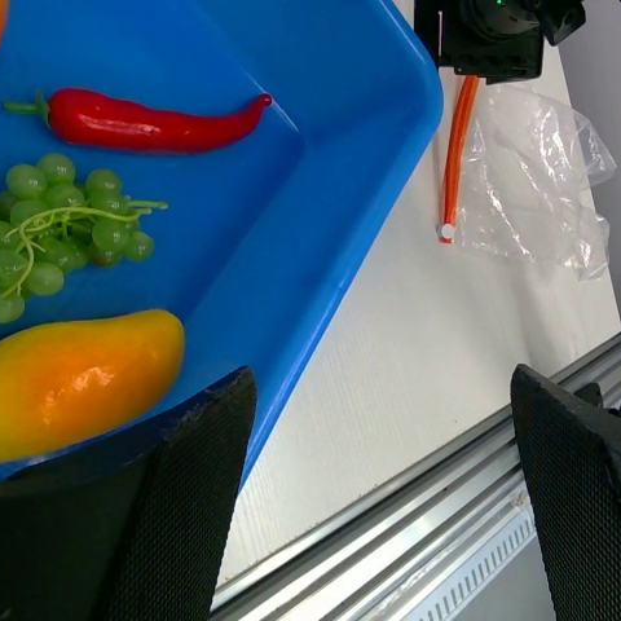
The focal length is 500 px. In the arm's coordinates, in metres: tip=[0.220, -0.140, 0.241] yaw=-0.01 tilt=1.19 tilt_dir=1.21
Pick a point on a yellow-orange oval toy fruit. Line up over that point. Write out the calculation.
Yellow-orange oval toy fruit: pixel (56, 384)
Spot straight below the gripper: (171, 383)
Offset right in the picture: about -0.059 m
Offset up in the picture: about -0.003 m
Picture right, in the arm's axes = (cos(yaw), sin(yaw)) = (cos(-0.01), sin(-0.01)) = (1.000, -0.010)
Picture up, in the arm's axes = (-sin(yaw), cos(yaw)) = (0.010, 1.000)
Move = offset right * picture right + offset up * picture up = -0.059 * (1.000, -0.010) + (-0.003) * (0.010, 1.000) = (-0.059, -0.002) m
Target = tip + move = (0.220, -0.140) + (-0.059, -0.002) = (0.161, -0.142) m
Length of the move = sqrt((-0.059)^2 + (-0.002)^2) = 0.059 m
Lined up to begin with (within 0.02 m)? 0.059 >= 0.02, so no
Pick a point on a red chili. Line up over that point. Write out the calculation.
Red chili: pixel (86, 117)
Spot straight below the gripper: (171, 383)
Offset right in the picture: about -0.054 m
Offset up in the picture: about 0.151 m
Picture right, in the arm's axes = (cos(yaw), sin(yaw)) = (cos(-0.01), sin(-0.01)) = (1.000, -0.010)
Picture up, in the arm's axes = (-sin(yaw), cos(yaw)) = (0.010, 1.000)
Move = offset right * picture right + offset up * picture up = -0.054 * (1.000, -0.010) + 0.151 * (0.010, 1.000) = (-0.052, 0.152) m
Target = tip + move = (0.220, -0.140) + (-0.052, 0.152) = (0.168, 0.012) m
Length of the move = sqrt((-0.052)^2 + 0.152^2) = 0.161 m
Lined up to begin with (within 0.02 m)? 0.161 >= 0.02, so no
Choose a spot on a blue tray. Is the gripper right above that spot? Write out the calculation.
Blue tray: pixel (267, 232)
Spot straight below the gripper: (171, 383)
Offset right in the picture: about 0.067 m
Offset up in the picture: about 0.110 m
Picture right, in the arm's axes = (cos(yaw), sin(yaw)) = (cos(-0.01), sin(-0.01)) = (1.000, -0.010)
Picture up, in the arm's axes = (-sin(yaw), cos(yaw)) = (0.010, 1.000)
Move = offset right * picture right + offset up * picture up = 0.067 * (1.000, -0.010) + 0.110 * (0.010, 1.000) = (0.068, 0.109) m
Target = tip + move = (0.220, -0.140) + (0.068, 0.109) = (0.288, -0.031) m
Length of the move = sqrt(0.068^2 + 0.109^2) = 0.128 m
Lined up (within 0.02 m)? 0.128 >= 0.02, so no
